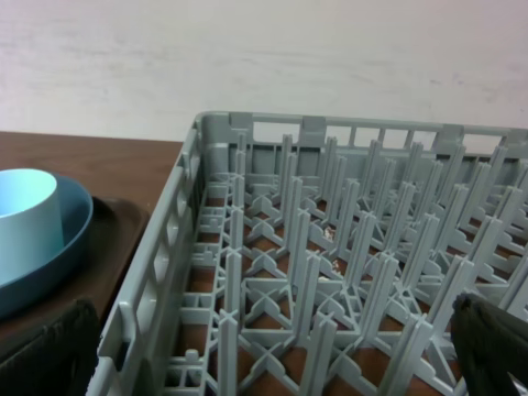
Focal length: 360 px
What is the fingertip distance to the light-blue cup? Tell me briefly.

Distance from the fingertips to the light-blue cup: 26.6 cm.

